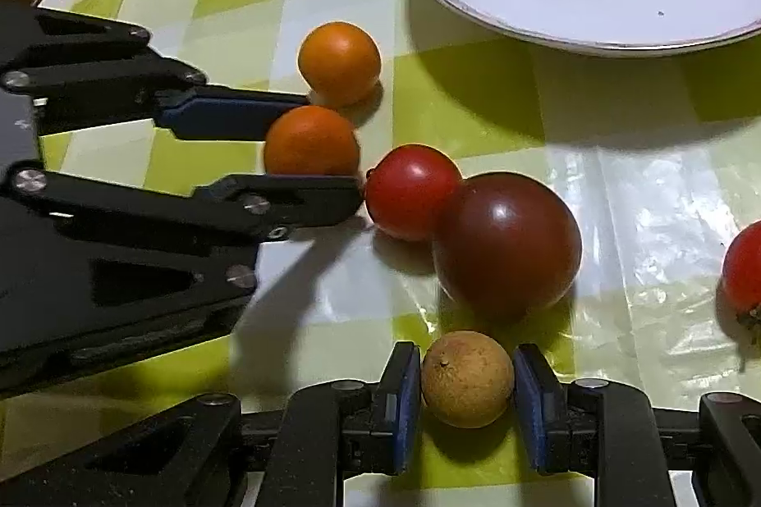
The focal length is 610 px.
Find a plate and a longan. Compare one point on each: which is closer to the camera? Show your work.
Plate: at (467, 11), depth ≈ 20.6 cm
Longan: at (467, 390), depth ≈ 14.0 cm
Comparison: 14.0 < 20.6
Answer: longan
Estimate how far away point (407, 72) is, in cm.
24.4
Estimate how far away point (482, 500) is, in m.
0.158
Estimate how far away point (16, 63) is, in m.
0.135
